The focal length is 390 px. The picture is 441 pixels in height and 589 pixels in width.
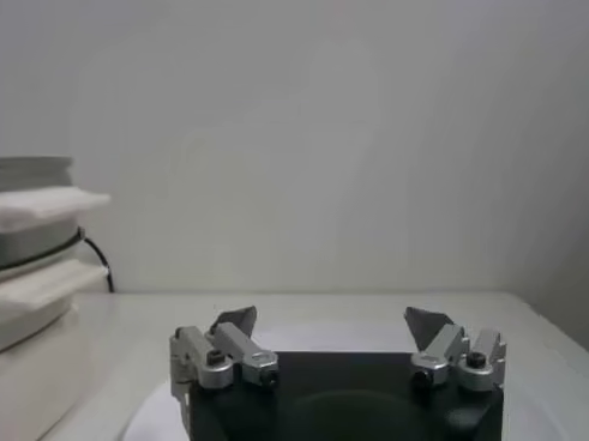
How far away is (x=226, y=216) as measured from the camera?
23.95 inches

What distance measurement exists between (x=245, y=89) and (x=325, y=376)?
1.619 ft

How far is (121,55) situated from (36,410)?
0.47 meters

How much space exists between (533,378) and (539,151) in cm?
33.6

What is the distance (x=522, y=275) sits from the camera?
599 mm

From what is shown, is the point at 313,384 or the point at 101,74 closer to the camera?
the point at 313,384

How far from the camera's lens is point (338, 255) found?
61.0 cm

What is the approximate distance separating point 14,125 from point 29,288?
0.45 metres

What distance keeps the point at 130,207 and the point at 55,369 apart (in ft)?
1.07

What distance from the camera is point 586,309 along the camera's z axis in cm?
60.3

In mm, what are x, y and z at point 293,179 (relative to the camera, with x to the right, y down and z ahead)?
(-1, -62, 588)

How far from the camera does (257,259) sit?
2.034 feet

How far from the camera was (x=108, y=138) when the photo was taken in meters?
0.60

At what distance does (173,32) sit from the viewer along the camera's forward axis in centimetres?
56.1

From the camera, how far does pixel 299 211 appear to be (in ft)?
1.97

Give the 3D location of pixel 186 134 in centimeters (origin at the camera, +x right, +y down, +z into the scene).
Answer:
(-15.8, -12.6, 58.7)

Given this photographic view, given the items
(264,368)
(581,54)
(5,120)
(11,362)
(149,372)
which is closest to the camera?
(264,368)

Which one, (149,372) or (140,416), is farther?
(149,372)

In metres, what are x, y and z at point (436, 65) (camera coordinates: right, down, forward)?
(0.199, -0.218, 0.541)

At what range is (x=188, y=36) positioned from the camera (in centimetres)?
56.0

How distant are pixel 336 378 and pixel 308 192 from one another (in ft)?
1.50

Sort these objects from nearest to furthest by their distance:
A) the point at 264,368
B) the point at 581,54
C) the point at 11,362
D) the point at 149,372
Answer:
the point at 264,368, the point at 11,362, the point at 149,372, the point at 581,54

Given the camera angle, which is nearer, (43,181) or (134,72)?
(43,181)
